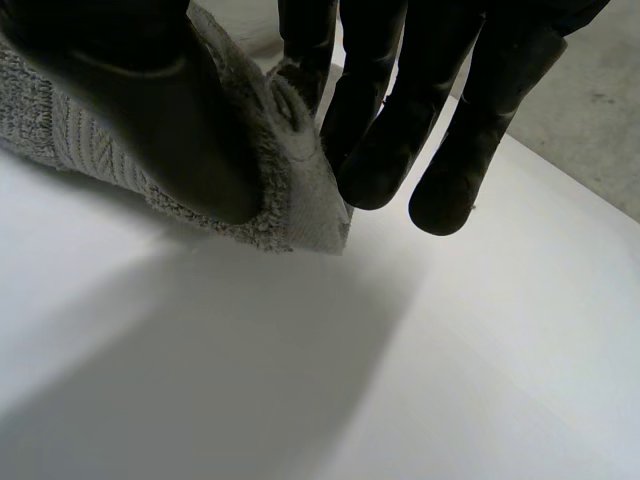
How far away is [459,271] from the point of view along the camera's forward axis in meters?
0.260

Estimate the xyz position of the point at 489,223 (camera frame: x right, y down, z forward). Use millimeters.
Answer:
(145, -11, 330)

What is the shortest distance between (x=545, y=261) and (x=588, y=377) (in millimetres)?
102

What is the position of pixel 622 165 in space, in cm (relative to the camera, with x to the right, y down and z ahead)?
(44.8, -10.4, 57.0)

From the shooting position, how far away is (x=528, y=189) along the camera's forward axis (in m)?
0.461

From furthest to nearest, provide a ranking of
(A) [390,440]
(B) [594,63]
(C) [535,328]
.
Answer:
(B) [594,63]
(C) [535,328]
(A) [390,440]

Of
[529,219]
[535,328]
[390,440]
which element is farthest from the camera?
[529,219]

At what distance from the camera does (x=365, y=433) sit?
0.164 meters

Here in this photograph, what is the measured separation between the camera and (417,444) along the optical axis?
0.555 ft

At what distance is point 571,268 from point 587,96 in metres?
0.370

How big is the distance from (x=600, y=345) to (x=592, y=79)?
454 millimetres

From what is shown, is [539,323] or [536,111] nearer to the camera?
[539,323]

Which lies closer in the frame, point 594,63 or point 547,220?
point 547,220

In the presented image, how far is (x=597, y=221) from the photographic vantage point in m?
0.474

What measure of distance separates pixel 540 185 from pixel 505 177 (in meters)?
0.076

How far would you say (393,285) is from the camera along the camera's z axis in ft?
0.747

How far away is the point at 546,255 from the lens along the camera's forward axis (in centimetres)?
32.5

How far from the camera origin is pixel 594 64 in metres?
0.544

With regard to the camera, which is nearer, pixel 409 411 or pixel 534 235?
pixel 409 411

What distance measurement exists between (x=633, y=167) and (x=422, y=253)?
509 mm

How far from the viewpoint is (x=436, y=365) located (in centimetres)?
20.2

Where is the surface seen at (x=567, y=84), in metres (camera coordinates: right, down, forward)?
(0.365, -0.221, 0.567)

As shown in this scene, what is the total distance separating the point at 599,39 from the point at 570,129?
4.75 inches
